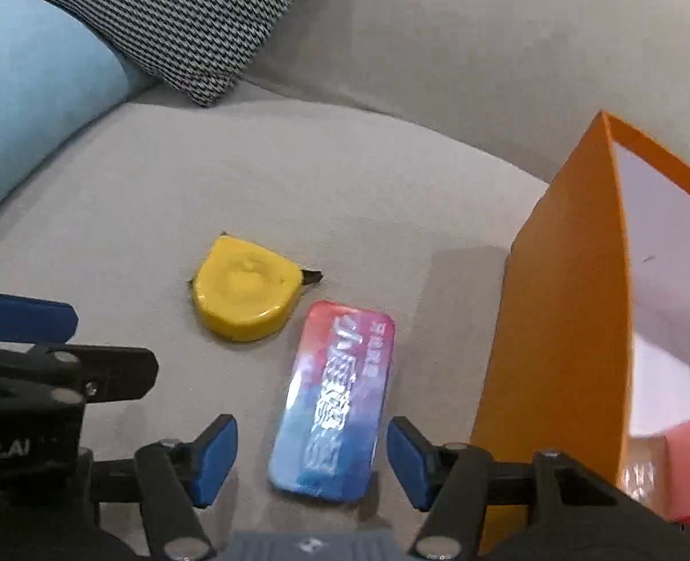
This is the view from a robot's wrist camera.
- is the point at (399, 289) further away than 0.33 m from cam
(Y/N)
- N
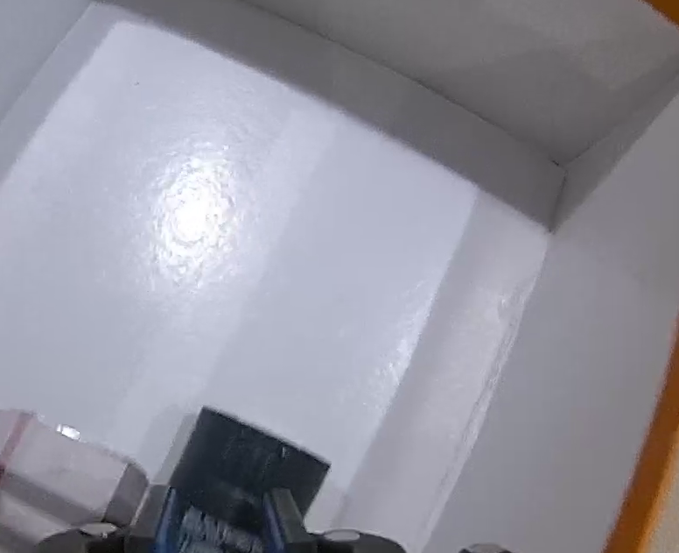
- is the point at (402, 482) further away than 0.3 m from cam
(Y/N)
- N
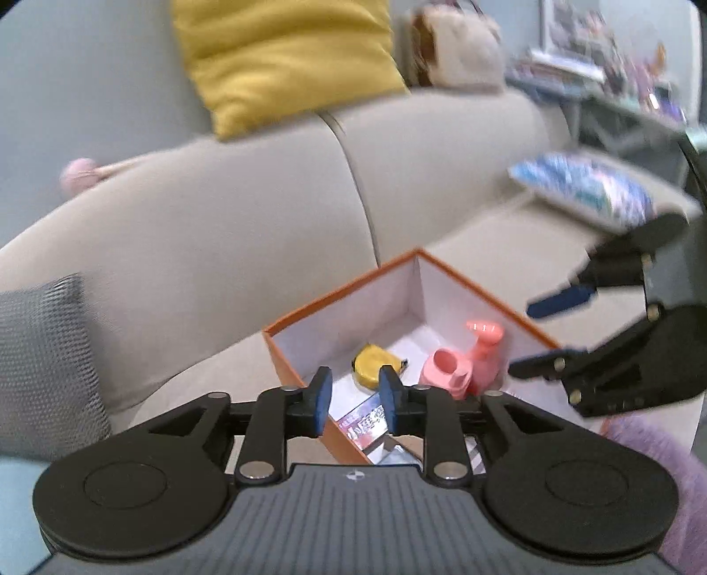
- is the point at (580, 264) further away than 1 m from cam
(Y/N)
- N
